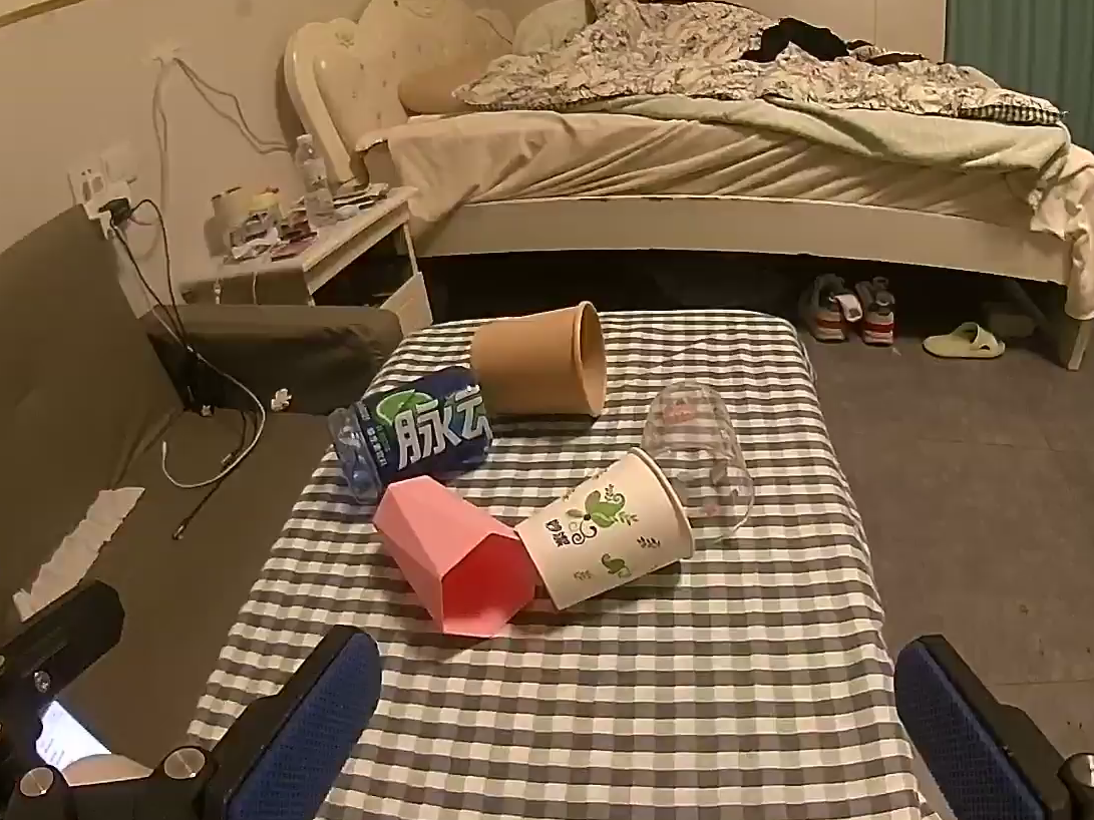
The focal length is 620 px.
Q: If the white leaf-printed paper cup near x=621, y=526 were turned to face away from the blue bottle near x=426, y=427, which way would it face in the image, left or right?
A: right
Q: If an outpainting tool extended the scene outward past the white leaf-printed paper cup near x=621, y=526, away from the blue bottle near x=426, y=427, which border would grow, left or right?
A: right
